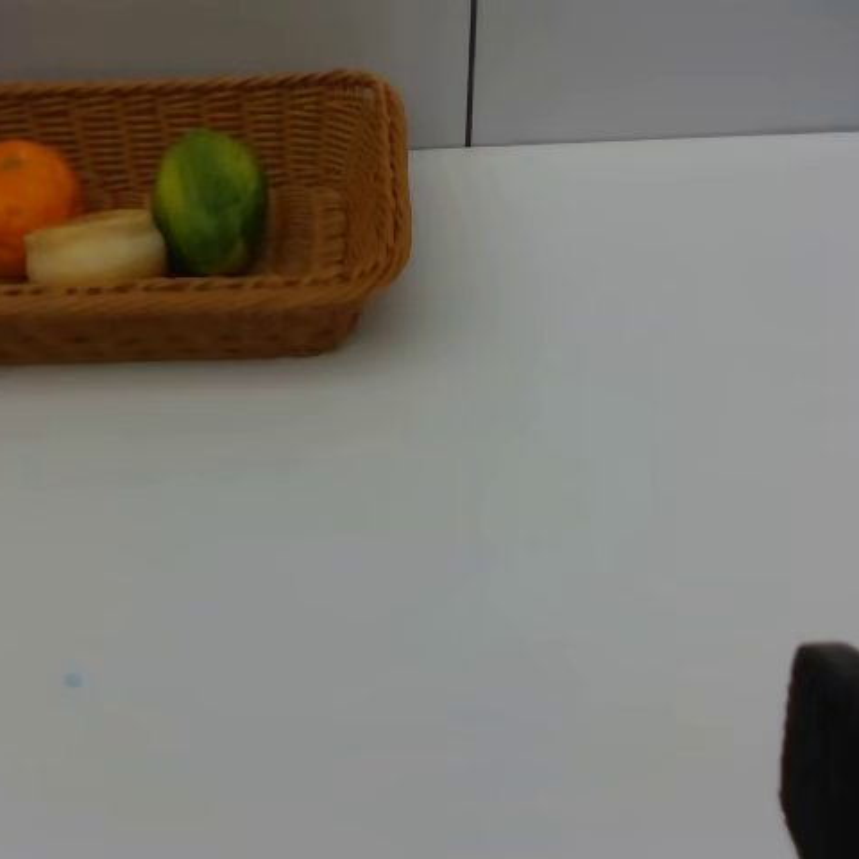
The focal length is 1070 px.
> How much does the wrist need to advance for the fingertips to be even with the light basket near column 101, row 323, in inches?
Still 16.1 inches.
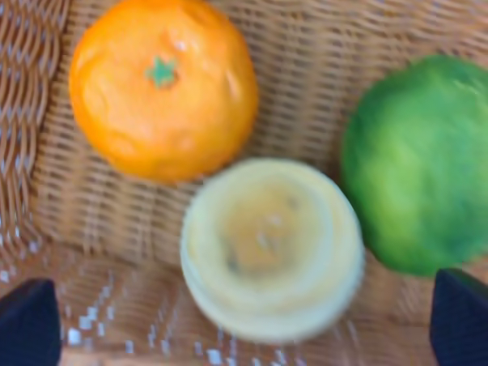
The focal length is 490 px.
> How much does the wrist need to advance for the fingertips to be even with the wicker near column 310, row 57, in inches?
Still 5.1 inches.
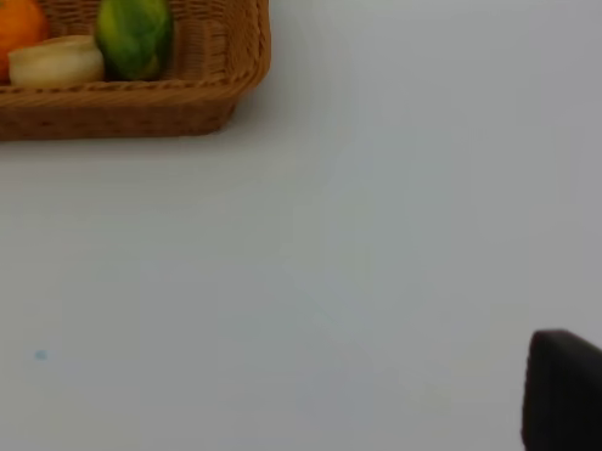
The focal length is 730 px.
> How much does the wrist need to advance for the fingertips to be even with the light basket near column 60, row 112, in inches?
Still 16.1 inches.
